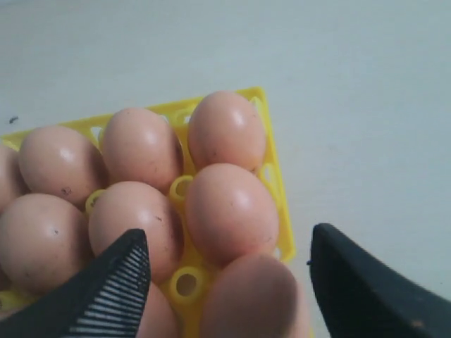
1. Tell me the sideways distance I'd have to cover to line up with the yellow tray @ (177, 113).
Left 28 mm
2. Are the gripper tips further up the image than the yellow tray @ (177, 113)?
No
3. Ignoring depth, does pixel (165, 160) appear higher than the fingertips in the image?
Yes
